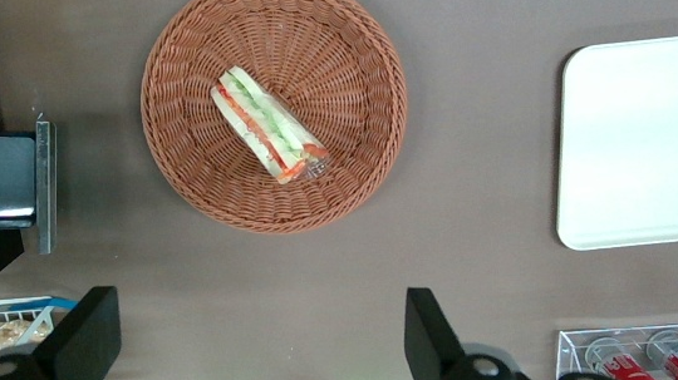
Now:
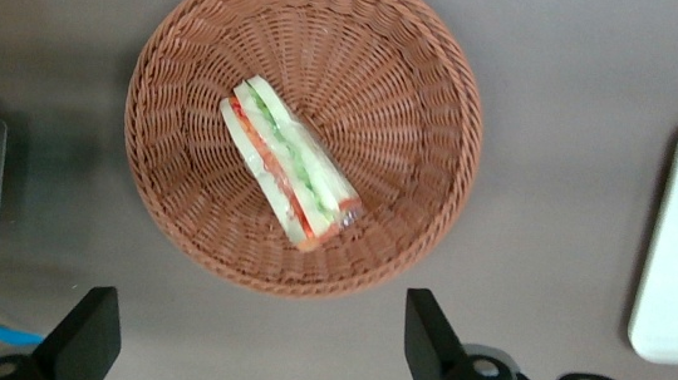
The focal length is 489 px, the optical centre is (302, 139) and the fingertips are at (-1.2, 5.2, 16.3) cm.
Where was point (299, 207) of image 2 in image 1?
[275, 152]
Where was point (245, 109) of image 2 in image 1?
[229, 91]
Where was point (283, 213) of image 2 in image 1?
[264, 158]
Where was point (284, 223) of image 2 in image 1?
[266, 164]
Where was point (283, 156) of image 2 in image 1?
[260, 118]
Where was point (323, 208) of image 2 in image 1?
[292, 149]
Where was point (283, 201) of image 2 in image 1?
[263, 149]
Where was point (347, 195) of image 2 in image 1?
[310, 141]
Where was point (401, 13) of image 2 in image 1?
[331, 4]
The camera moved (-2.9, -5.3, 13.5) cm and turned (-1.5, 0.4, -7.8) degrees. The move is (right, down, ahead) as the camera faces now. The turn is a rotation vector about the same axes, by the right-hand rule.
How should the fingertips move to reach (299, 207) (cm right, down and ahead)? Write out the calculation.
Same point in image 1: (275, 152)
Lens distortion: small
With the camera's turn undone = (275, 152) rotated by (1.5, -0.4, 7.8) degrees = (271, 135)
Disparity in y = 135 - 207 = -72 px
Pixels from centre = 135 - 139 = -4 px
Depth = (focal length * move down - pixels from centre * move ahead) / disparity = (489 * (-5.3) - (-4) * 13.5) / (-72) = (-2591.7 - (-54)) / (-72) = -2537.7 / (-72) = 35.2 cm
Right of the camera = (x - centre x) * depth / focal length = (299 - 302) * 35.2 / 489 = -0.2 cm
Down from the camera = (y - centre y) * depth / focal length = (207 - 139) * 35.2 / 489 = 4.9 cm
From the fingertips = (right, down, depth) - fingertips = (-0.2, 4.9, 35.2) - (-1.2, 5.2, 16.3) = (1.0, -0.3, 18.9) cm
Is that point where the fingertips would close? no
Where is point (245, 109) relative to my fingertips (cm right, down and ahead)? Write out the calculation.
Same point in image 1: (229, 91)
Lens distortion: small
With the camera's turn undone = (229, 91) rotated by (1.5, -0.4, 7.8) degrees = (233, 68)
Disparity in y = 68 - 109 = -41 px
Pixels from centre = 68 - 139 = -71 px
Depth = (focal length * move down - pixels from centre * move ahead) / disparity = (489 * (-5.3) - (-71) * 13.5) / (-41) = (-2591.7 - (-958.5)) / (-41) = -1633.2 / (-41) = 39.8 cm
Right of the camera = (x - centre x) * depth / focal length = (245 - 302) * 39.8 / 489 = -4.6 cm
Down from the camera = (y - centre y) * depth / focal length = (109 - 139) * 39.8 / 489 = -2.4 cm
From the fingertips = (right, down, depth) - fingertips = (-4.6, -2.4, 39.8) - (-1.2, 5.2, 16.3) = (-3.4, -7.6, 23.5) cm
Is that point where the fingertips would close? no
